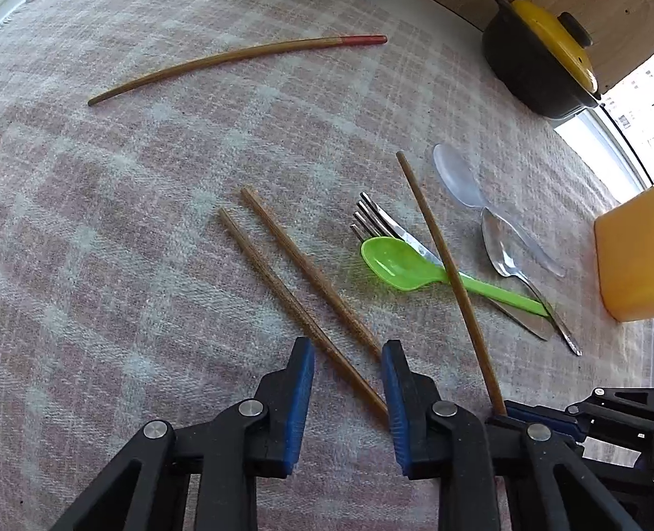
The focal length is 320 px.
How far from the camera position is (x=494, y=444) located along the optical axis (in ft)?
0.216

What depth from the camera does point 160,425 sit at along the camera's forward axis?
0.069m

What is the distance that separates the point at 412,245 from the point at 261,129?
0.333ft

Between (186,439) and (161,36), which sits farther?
(161,36)

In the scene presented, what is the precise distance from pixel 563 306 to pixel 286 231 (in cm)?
22.2

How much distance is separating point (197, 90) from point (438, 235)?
0.161 metres

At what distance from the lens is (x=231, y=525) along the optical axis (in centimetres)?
4.2

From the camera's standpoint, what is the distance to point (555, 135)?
28.3cm

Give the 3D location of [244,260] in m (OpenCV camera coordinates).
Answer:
(-0.036, -0.002, 0.136)

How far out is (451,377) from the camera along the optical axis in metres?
0.153

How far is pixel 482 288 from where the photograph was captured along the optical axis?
17.0 cm

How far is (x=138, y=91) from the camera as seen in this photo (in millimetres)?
137

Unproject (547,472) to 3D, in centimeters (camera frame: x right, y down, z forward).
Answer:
(5.0, 4.8, 4.8)

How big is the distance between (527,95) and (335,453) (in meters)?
0.372

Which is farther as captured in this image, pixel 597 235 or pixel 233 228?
pixel 597 235

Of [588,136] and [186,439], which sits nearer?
[186,439]

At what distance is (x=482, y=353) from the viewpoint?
0.158 metres
